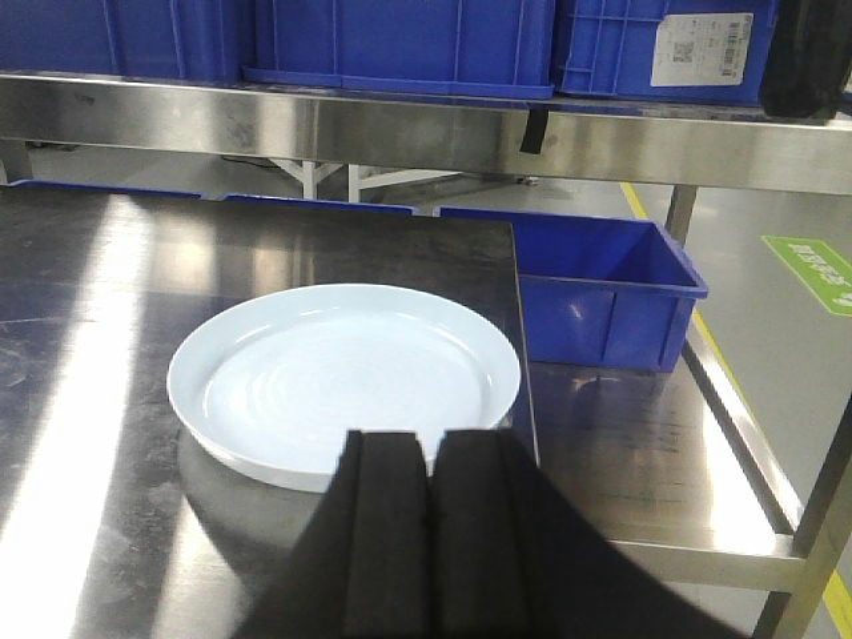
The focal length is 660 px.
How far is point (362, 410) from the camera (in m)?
0.341
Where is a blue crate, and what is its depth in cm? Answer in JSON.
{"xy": [605, 49], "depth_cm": 73.5}
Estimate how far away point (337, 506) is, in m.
0.093
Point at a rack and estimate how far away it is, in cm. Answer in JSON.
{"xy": [687, 147], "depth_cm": 57.5}
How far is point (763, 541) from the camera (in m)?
0.776
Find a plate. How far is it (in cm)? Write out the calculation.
Position in the image: (300, 366)
Edge pixels: (183, 421), (506, 339)
Size in the image = √((506 − 183)² + (421 − 339)²) = 333 px
Actual size ≈ 17.3 cm
Depth = focal length × actual size / size in the image = 660 × 17.3 / 333 = 34.3 cm
